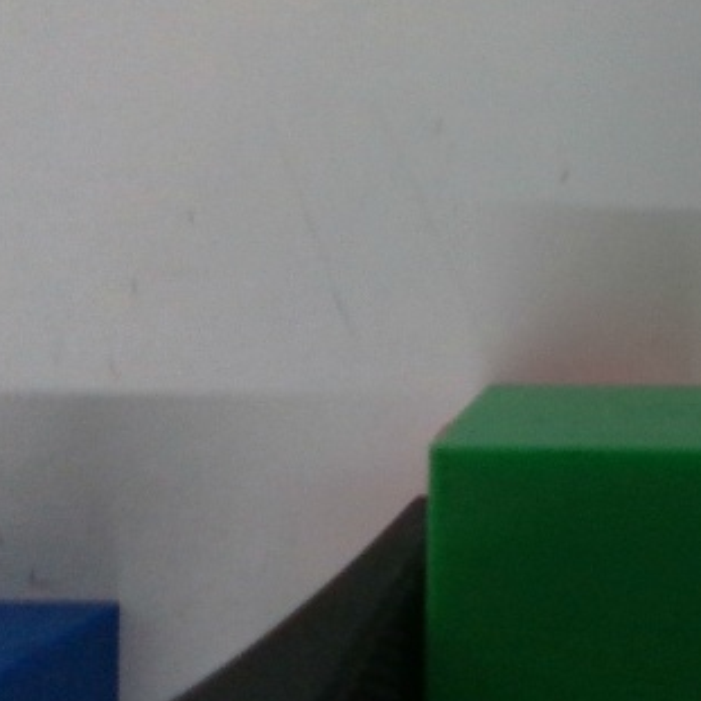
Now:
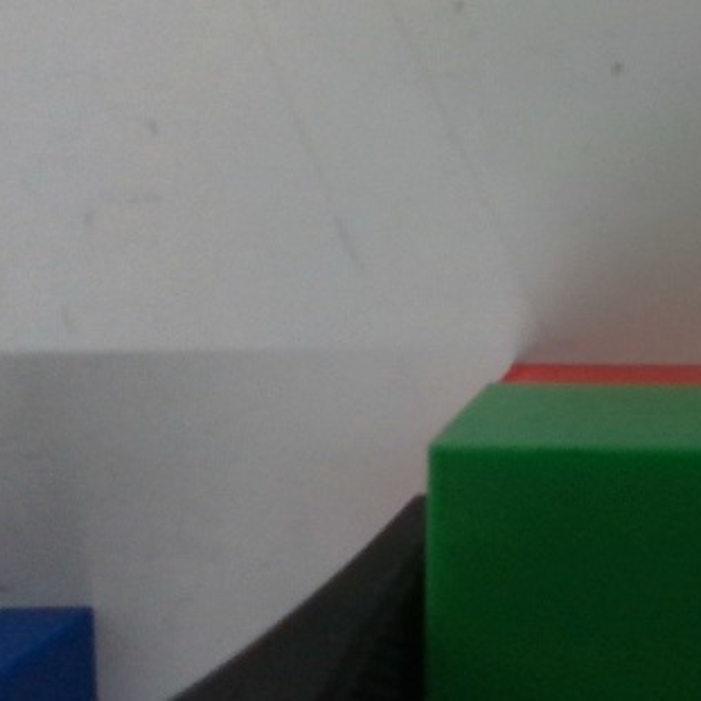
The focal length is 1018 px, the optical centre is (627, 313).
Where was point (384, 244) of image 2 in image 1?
[371, 312]
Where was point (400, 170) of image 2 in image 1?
[386, 252]
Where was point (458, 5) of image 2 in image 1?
[438, 123]
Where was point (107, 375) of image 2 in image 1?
[142, 413]
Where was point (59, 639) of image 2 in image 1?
[89, 630]
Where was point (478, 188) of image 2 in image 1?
[449, 268]
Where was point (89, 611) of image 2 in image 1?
[115, 607]
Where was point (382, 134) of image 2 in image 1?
[373, 223]
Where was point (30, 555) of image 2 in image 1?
[70, 560]
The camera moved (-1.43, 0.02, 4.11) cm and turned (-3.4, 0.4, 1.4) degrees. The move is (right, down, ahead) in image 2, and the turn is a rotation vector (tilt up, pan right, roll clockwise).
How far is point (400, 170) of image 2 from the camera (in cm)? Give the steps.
Same point in image 1: (386, 252)
Lens distortion: small
Corrected for the turn = (386, 252) rotated by (3.4, -0.4, -1.4) degrees = (375, 197)
Disparity in y = 197 − 170 = 27 px
Pixels from centre = 197 − 313 = -116 px
Depth = (focal length × move down − pixels from centre × move ahead) / disparity = (1018 × 0.02 − (-116) × 4.11) / 27 = (20.36 − (-476.76)) / 27 = 497.12 / 27 = 18.4 cm
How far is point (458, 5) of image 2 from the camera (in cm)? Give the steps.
Same point in image 1: (438, 123)
Lens distortion: small
Corrected for the turn = (438, 123) rotated by (3.4, -0.4, -1.4) degrees = (423, 64)
Disparity in y = 64 − 5 = 59 px
Pixels from centre = 64 − 313 = -249 px
Depth = (focal length × move down − pixels from centre × move ahead) / disparity = (1018 × 0.02 − (-249) × 4.11) / 59 = (20.36 − (-1023.39)) / 59 = 1043.75 / 59 = 17.7 cm
